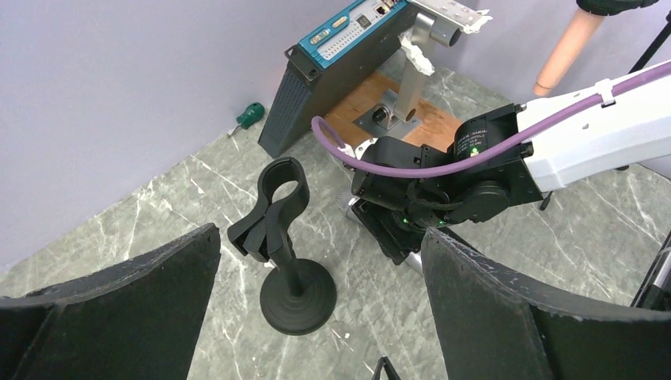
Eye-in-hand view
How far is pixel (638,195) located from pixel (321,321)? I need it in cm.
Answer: roughly 57.7cm
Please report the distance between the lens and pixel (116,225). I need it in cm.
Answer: Close to 57.7cm.
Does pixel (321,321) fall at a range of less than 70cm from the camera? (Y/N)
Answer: Y
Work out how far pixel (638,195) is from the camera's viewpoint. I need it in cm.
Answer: Maybe 57.9cm.
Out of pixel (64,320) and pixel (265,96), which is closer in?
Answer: Pixel (64,320) is nearer.
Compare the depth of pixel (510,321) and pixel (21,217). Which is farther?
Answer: Farther: pixel (21,217)
